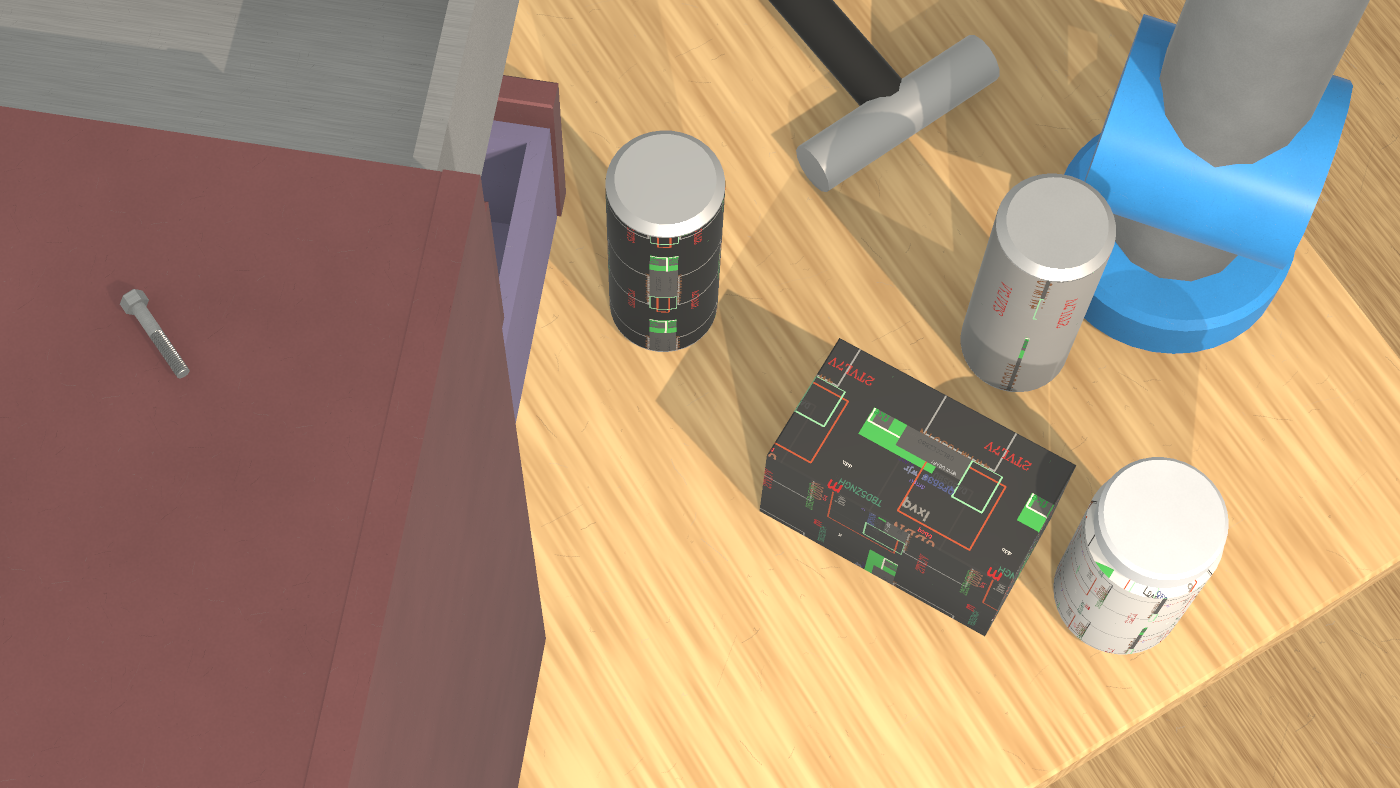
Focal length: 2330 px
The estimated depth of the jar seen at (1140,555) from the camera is 98.5 cm.
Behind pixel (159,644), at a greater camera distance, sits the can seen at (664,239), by 41.6 cm.
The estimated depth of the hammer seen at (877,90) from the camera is 117.0 cm.
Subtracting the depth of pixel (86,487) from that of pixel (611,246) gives 44.2 cm.
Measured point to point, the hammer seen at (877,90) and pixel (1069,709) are 32.4 cm apart.
